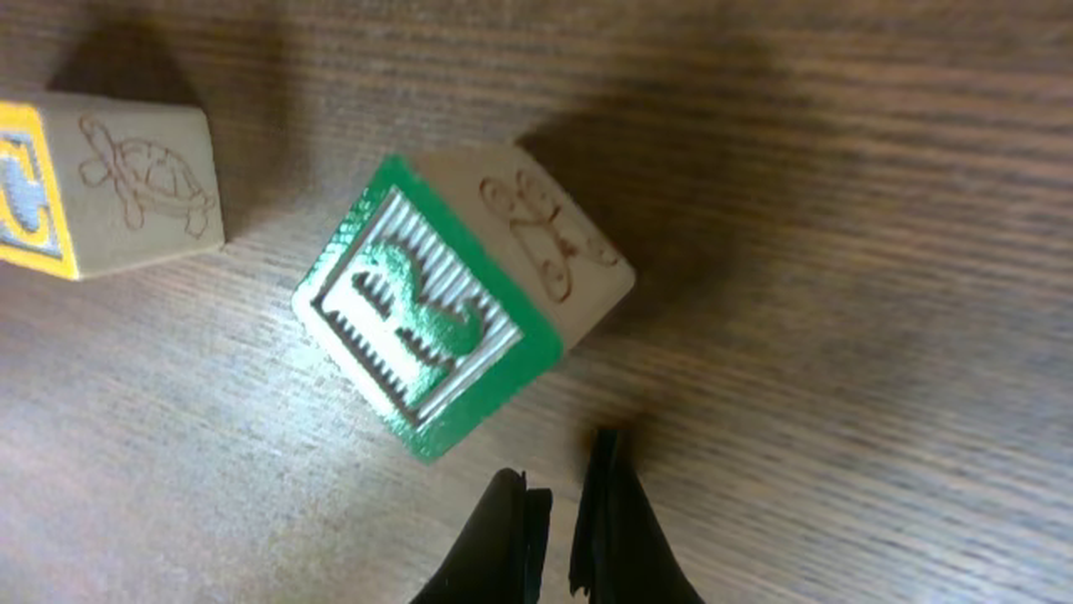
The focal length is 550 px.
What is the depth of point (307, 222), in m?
0.11
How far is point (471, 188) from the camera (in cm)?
6.7
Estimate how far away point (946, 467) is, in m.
0.07
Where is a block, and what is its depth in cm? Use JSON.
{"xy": [466, 275], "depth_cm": 6.1}
